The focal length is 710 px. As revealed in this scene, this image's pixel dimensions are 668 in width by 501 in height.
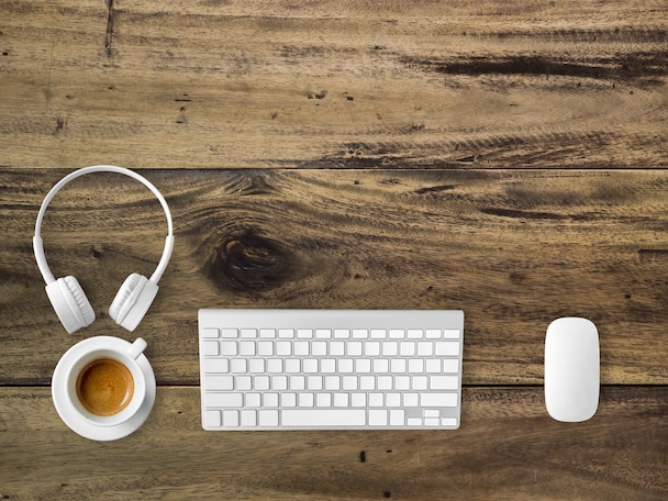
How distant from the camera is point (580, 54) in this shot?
1.01 m

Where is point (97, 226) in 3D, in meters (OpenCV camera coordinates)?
(-0.33, -0.03, 1.00)

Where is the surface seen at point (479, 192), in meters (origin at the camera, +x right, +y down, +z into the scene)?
(0.21, -0.08, 1.01)

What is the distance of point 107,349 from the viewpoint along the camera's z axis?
967 millimetres

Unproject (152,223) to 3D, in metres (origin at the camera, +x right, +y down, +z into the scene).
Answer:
(-0.26, -0.04, 1.00)

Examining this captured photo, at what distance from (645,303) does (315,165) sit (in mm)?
515

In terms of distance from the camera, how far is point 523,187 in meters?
1.01

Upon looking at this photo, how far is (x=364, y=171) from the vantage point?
101cm

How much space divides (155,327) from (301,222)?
0.25 metres

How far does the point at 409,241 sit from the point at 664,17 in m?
0.48

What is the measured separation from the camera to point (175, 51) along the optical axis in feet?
3.24

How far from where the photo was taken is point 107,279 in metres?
1.00

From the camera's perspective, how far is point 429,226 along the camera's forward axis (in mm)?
1011

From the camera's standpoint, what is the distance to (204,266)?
1002 millimetres

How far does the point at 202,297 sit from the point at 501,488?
509 mm

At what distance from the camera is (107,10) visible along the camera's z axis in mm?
986

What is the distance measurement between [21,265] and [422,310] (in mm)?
567

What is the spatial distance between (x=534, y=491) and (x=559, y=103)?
56 centimetres
